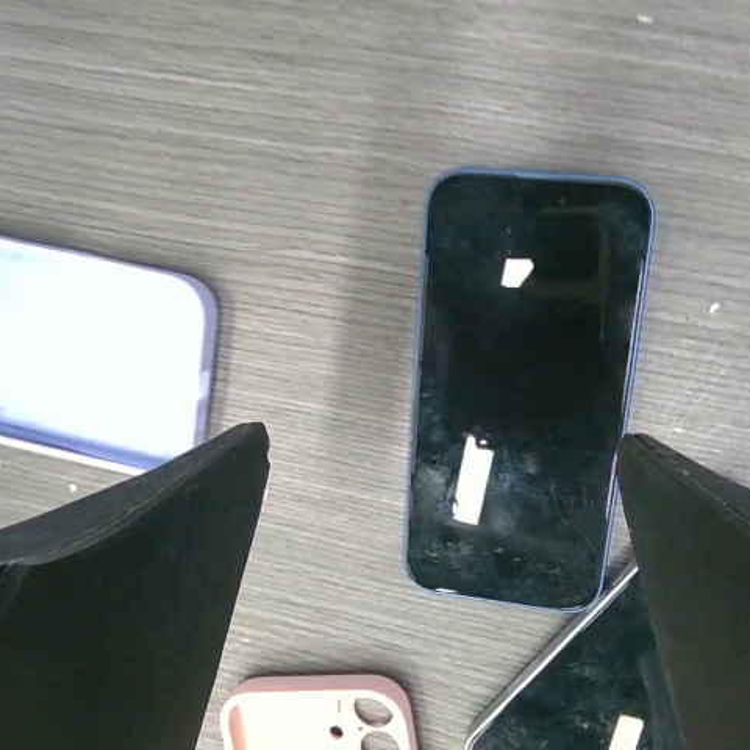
The gap between the jaw tips and the pink case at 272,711 is about 16.5 cm.
The gap between the jaw tips and the phone at 536,257 is about 7.5 cm.
